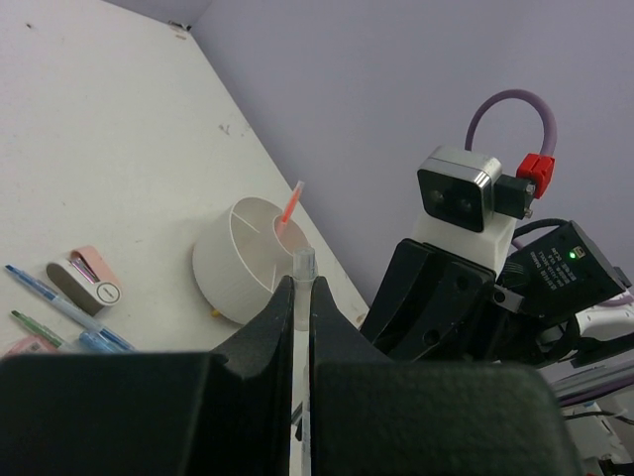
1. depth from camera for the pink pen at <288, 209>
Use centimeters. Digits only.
46.3
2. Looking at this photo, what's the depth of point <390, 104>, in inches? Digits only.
28.6
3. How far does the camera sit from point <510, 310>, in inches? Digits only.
8.2
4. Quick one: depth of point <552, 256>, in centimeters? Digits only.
25.6
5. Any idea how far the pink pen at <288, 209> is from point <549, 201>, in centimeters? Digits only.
47.3
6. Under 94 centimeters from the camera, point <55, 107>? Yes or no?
Yes
